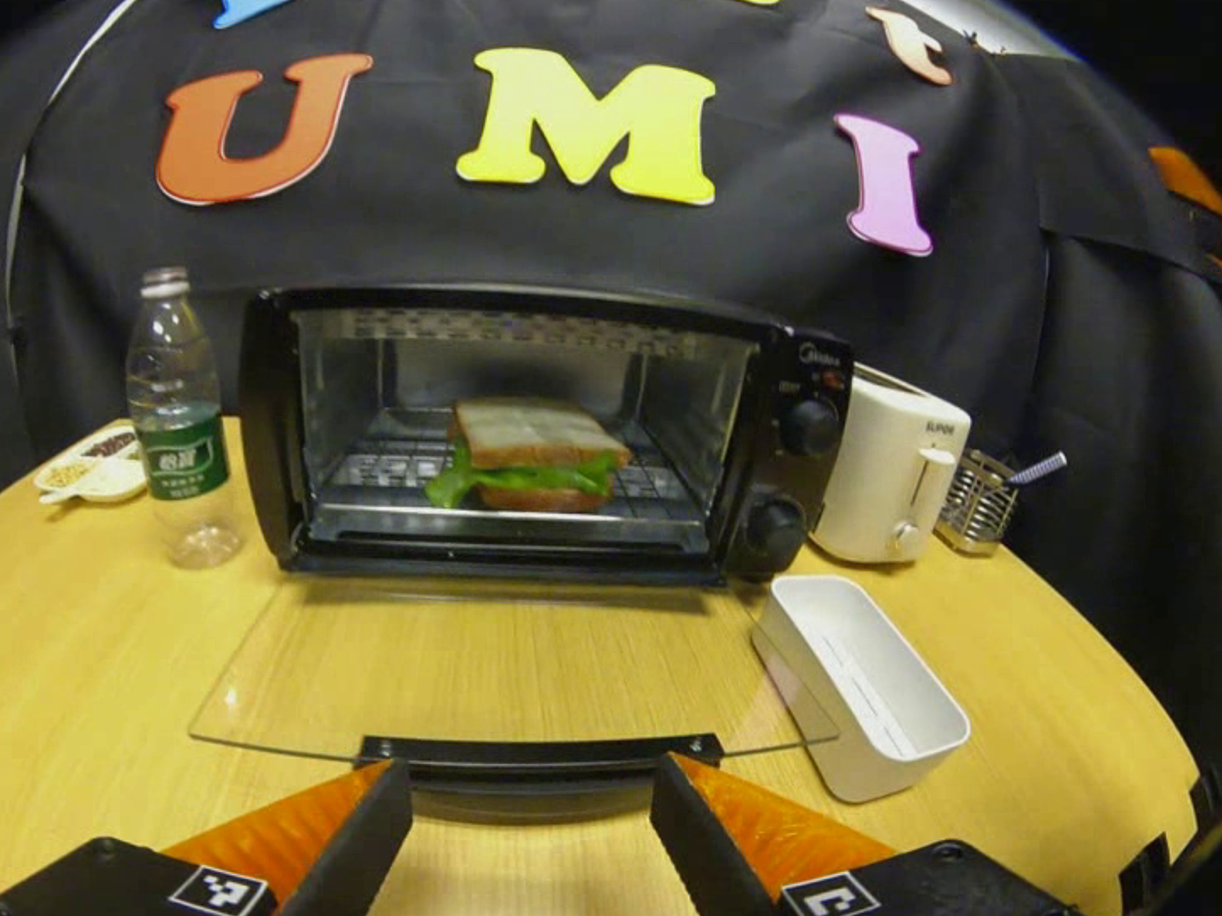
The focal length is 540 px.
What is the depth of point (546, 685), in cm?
26.2
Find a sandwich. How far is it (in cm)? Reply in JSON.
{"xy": [533, 458], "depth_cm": 31.0}
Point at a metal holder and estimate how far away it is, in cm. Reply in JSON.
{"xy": [984, 497], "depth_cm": 40.5}
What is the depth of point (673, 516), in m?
0.32
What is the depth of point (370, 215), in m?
0.55
